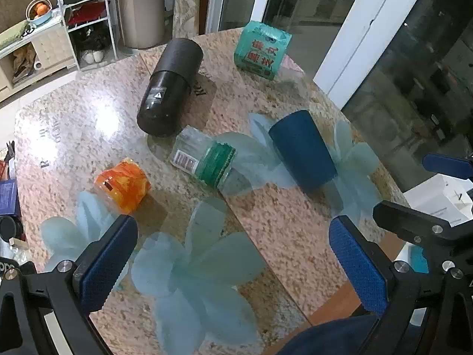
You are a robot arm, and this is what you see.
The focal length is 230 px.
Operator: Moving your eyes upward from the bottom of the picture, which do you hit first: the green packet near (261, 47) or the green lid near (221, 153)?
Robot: the green lid
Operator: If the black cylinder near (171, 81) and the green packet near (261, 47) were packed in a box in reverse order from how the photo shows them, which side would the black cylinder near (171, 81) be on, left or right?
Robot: right
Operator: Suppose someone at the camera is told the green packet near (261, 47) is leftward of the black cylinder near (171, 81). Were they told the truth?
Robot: no
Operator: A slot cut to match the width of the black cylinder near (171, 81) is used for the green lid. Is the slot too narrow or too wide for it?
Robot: too wide
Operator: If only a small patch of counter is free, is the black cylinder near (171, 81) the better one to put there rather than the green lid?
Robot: no
